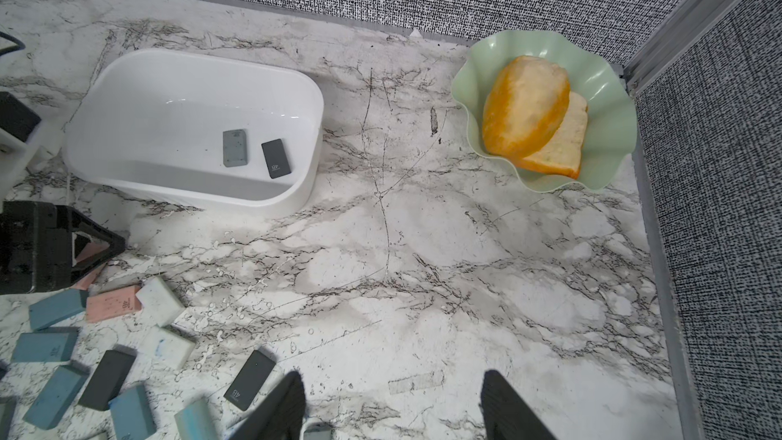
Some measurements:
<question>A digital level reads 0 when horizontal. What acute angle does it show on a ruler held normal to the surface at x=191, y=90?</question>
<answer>approximately 11 degrees</answer>
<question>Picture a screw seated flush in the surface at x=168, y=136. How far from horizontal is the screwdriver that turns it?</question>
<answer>approximately 87 degrees</answer>
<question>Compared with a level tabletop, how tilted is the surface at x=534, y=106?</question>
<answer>approximately 22 degrees</answer>
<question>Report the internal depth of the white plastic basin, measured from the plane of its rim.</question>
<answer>approximately 6.4 cm</answer>
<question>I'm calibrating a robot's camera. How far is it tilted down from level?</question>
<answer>approximately 67 degrees</answer>
